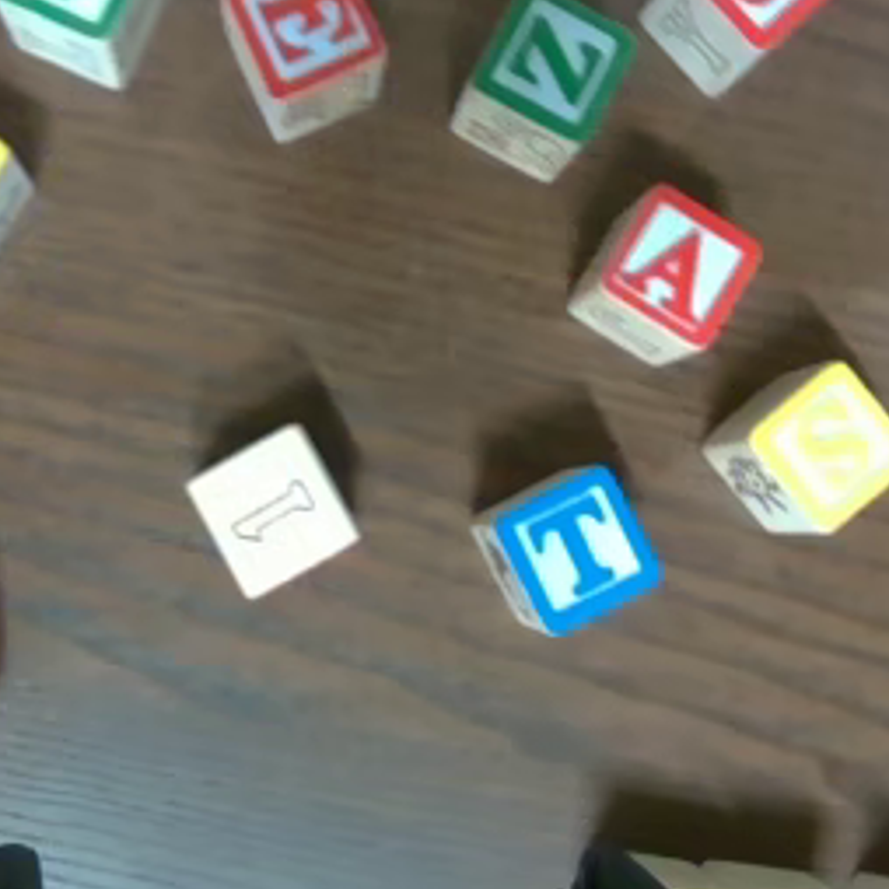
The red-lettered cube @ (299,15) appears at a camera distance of 0.260 metres.
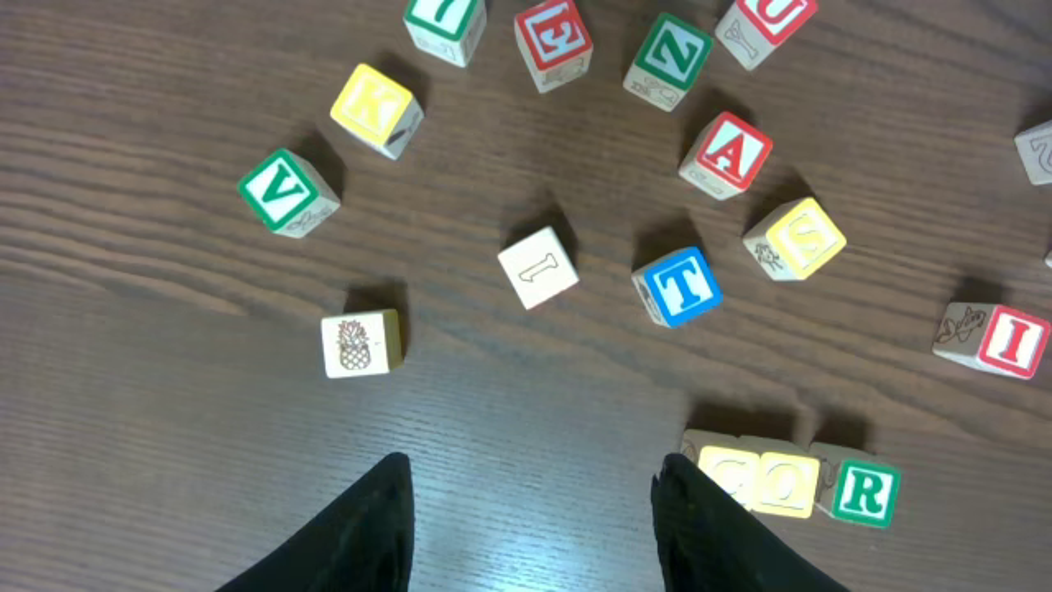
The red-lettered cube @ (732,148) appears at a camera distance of 0.256 metres.
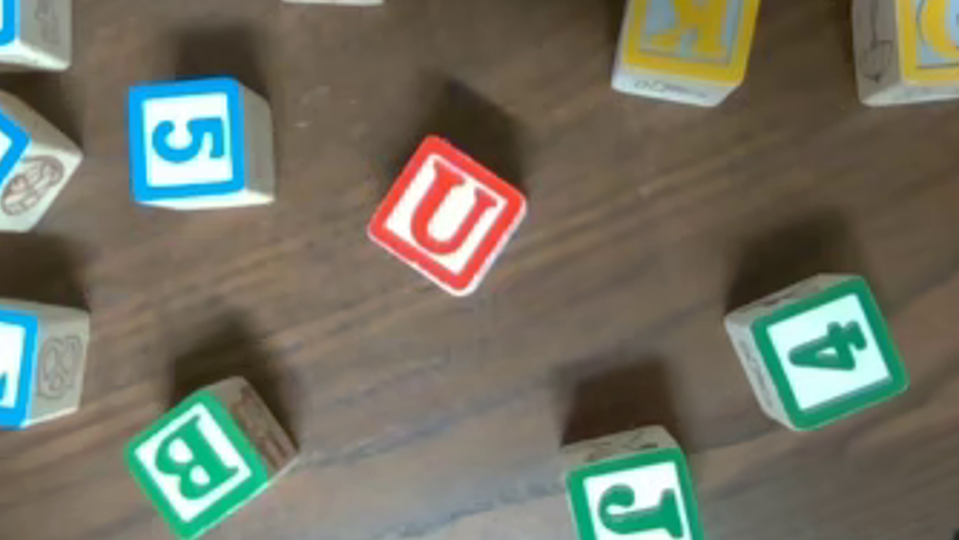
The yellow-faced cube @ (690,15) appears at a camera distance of 0.227 metres.
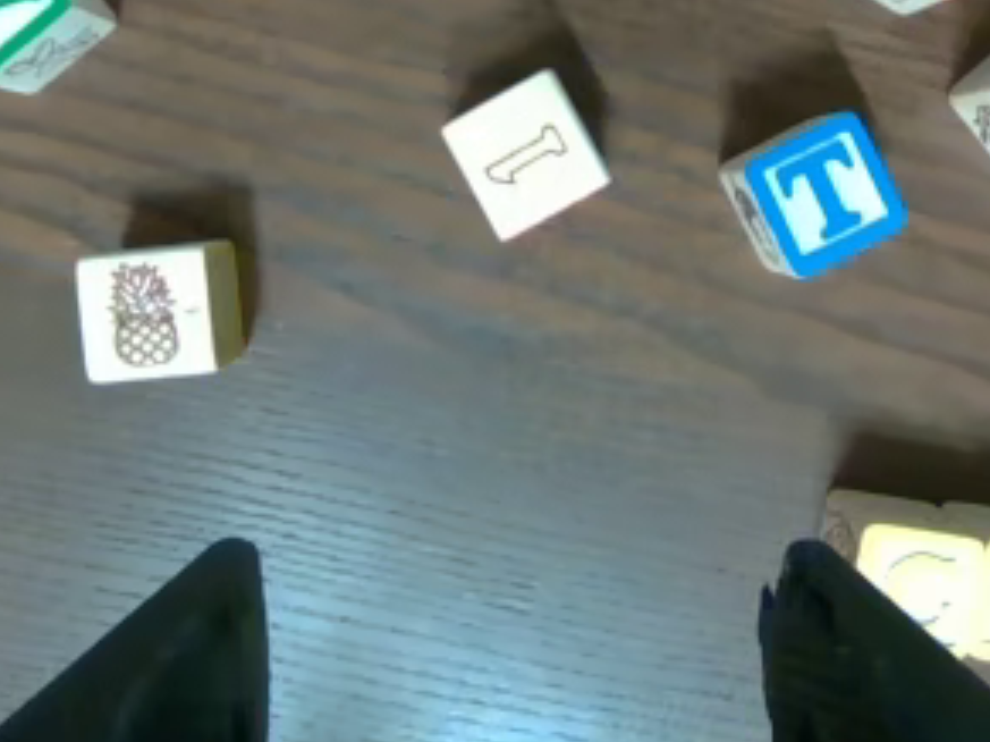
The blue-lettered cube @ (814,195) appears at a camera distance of 0.257 metres.
